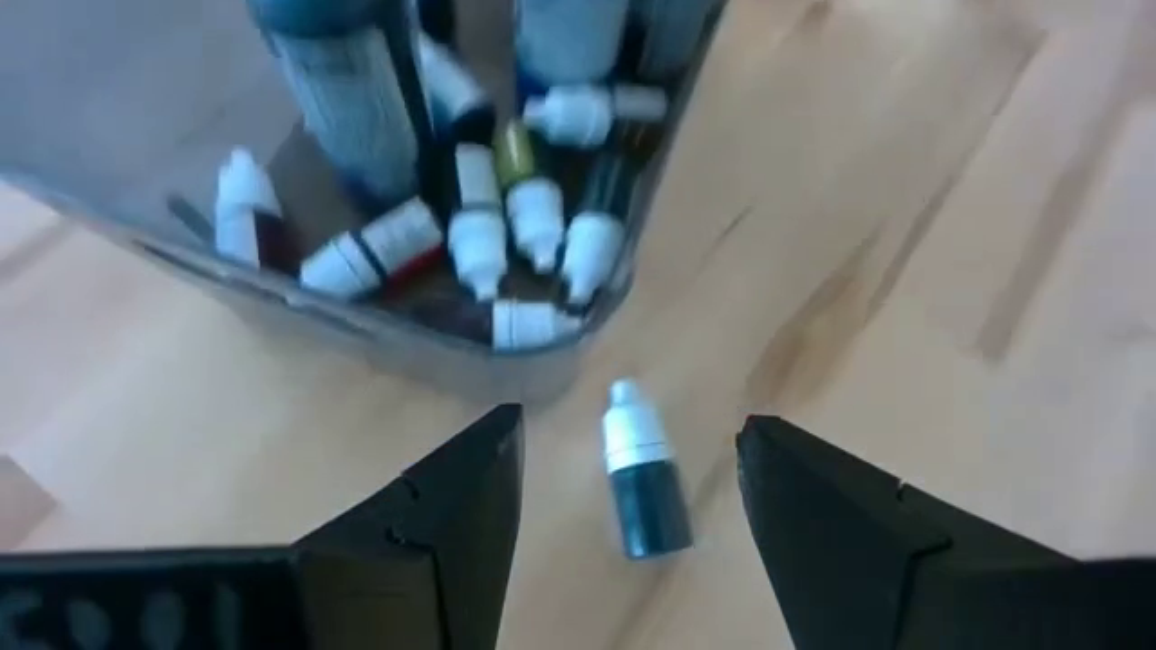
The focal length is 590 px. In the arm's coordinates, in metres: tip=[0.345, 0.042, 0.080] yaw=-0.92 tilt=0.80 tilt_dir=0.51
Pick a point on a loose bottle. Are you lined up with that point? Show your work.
Loose bottle: pixel (642, 473)
Where the gripper would land if lowered vertically: (583, 497)
Error right in the image ≈ 0.014 m
Error up in the image ≈ 0.003 m
Image right, in the arm's axes = (cos(yaw), sin(yaw)) = (cos(-0.92), sin(-0.92)) = (0.606, -0.796)
Image up, in the arm's axes = (-sin(yaw), cos(yaw)) = (0.796, 0.606)
Move = error right × image right + error up × image up = 0.014 × (0.606, -0.796) + 0.003 × (0.796, 0.606) = (0.011, -0.009) m
Goal = tip + move = (0.345, 0.042) + (0.011, -0.009) = (0.356, 0.033) m
Distance to move = √(0.011² + (-0.009)²) = 0.014 m
Lined up (within 0.02 m)? 0.014 < 0.02, so yes
